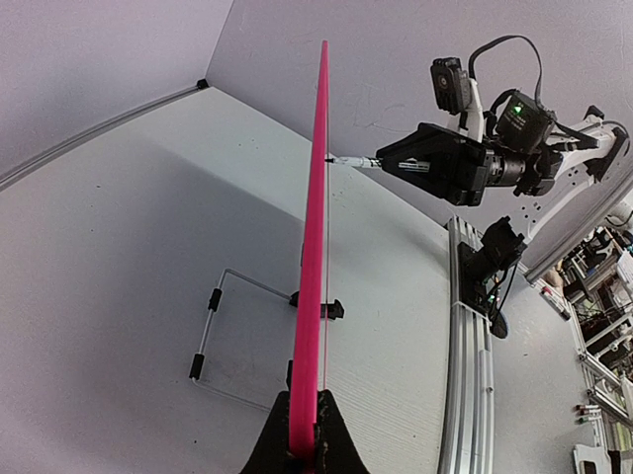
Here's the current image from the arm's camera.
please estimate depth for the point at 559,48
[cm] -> About 51.8 centimeters
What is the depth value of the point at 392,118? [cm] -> About 74.9 centimeters
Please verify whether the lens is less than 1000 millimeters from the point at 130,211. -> Yes
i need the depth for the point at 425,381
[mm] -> About 446 millimeters
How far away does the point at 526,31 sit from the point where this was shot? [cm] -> About 52.7 centimeters
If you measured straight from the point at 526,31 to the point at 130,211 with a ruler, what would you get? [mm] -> About 829 millimeters
